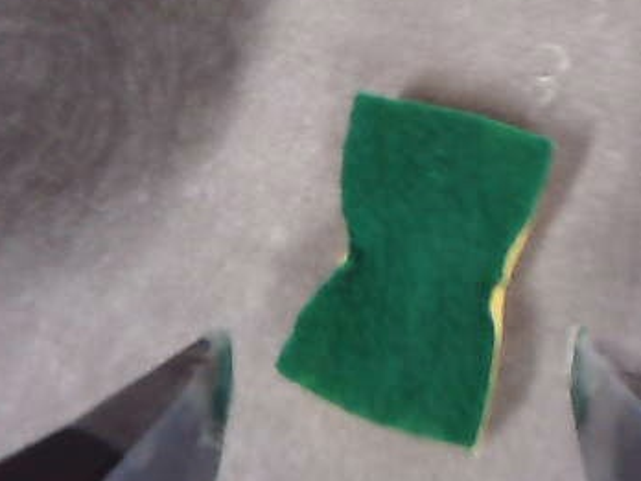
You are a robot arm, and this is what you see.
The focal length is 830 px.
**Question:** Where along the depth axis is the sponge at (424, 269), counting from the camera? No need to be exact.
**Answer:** 26 cm from the camera.

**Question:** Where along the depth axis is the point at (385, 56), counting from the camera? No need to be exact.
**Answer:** 31 cm from the camera.

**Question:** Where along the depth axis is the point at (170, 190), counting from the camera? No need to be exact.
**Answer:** 32 cm from the camera.

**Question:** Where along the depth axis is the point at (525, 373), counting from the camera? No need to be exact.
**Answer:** 28 cm from the camera.

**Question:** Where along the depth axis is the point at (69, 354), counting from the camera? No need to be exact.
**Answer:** 33 cm from the camera.

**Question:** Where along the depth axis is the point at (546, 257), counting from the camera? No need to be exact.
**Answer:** 28 cm from the camera.

